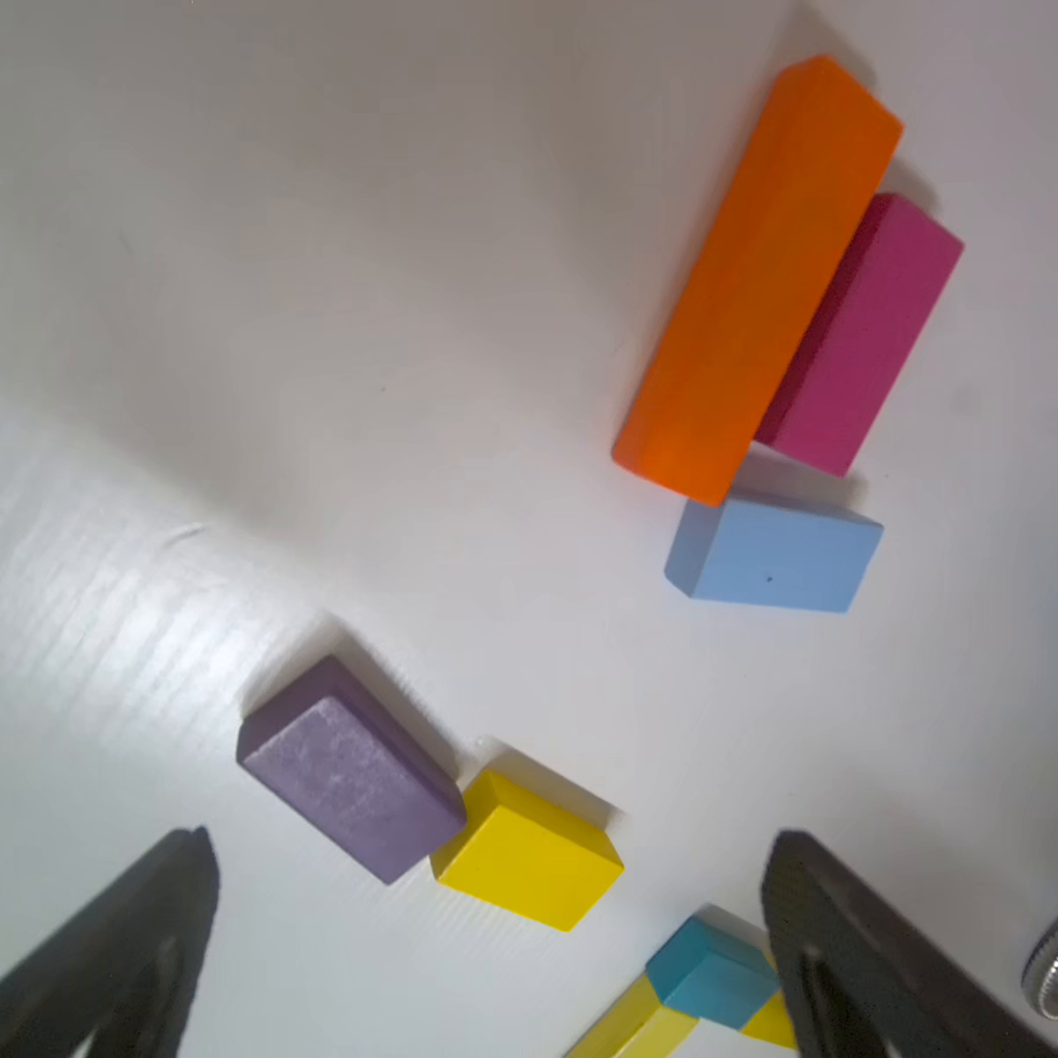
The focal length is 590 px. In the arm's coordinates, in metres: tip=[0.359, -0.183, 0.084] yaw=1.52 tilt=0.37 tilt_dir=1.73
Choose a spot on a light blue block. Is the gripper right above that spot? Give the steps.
Light blue block: pixel (760, 548)
Going straight down, the gripper lands at: (400, 635)
Error right in the image: about 0.097 m
Error up in the image: about 0.015 m
Image right, in the arm's axes = (cos(yaw), sin(yaw)) = (cos(1.52), sin(1.52)) = (0.051, 0.999)
Image up, in the arm's axes = (-sin(yaw), cos(yaw)) = (-0.999, 0.051)
Move = error right * image right + error up * image up = 0.097 * (0.051, 0.999) + 0.015 * (-0.999, 0.051) = (-0.010, 0.098) m
Goal = tip + move = (0.359, -0.183) + (-0.010, 0.098) = (0.349, -0.085) m
Length of the move = sqrt((-0.010)^2 + 0.098^2) = 0.099 m
Lined up (within 0.02 m)? 0.099 >= 0.02, so no
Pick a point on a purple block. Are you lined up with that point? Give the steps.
Purple block: pixel (325, 747)
Going straight down, the gripper lands at: (400, 635)
Error right in the image: about -0.022 m
Error up in the image: about -0.019 m
Image right, in the arm's axes = (cos(yaw), sin(yaw)) = (cos(1.52), sin(1.52)) = (0.051, 0.999)
Image up, in the arm's axes = (-sin(yaw), cos(yaw)) = (-0.999, 0.051)
Move = error right * image right + error up * image up = -0.022 * (0.051, 0.999) + (-0.019) * (-0.999, 0.051) = (0.018, -0.023) m
Goal = tip + move = (0.359, -0.183) + (0.018, -0.023) = (0.377, -0.206) m
Length of the move = sqrt(0.018^2 + (-0.023)^2) = 0.029 m
Lined up (within 0.02 m)? 0.029 >= 0.02, so no
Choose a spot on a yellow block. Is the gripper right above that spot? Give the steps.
Yellow block: pixel (531, 857)
Going straight down, the gripper lands at: (400, 635)
Error right in the image: about 0.032 m
Error up in the image: about -0.070 m
Image right, in the arm's axes = (cos(yaw), sin(yaw)) = (cos(1.52), sin(1.52)) = (0.051, 0.999)
Image up, in the arm's axes = (-sin(yaw), cos(yaw)) = (-0.999, 0.051)
Move = error right * image right + error up * image up = 0.032 * (0.051, 0.999) + (-0.070) * (-0.999, 0.051) = (0.072, 0.028) m
Goal = tip + move = (0.359, -0.183) + (0.072, 0.028) = (0.431, -0.155) m
Length of the move = sqrt(0.072^2 + 0.028^2) = 0.077 m
Lined up (within 0.02 m)? 0.077 >= 0.02, so no
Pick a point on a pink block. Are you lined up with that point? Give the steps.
Pink block: pixel (901, 255)
Going straight down, the gripper lands at: (400, 635)
Error right in the image: about 0.124 m
Error up in the image: about 0.084 m
Image right, in the arm's axes = (cos(yaw), sin(yaw)) = (cos(1.52), sin(1.52)) = (0.051, 0.999)
Image up, in the arm's axes = (-sin(yaw), cos(yaw)) = (-0.999, 0.051)
Move = error right * image right + error up * image up = 0.124 * (0.051, 0.999) + 0.084 * (-0.999, 0.051) = (-0.078, 0.128) m
Goal = tip + move = (0.359, -0.183) + (-0.078, 0.128) = (0.281, -0.055) m
Length of the move = sqrt((-0.078)^2 + 0.128^2) = 0.150 m
Lined up (within 0.02 m)? 0.150 >= 0.02, so no
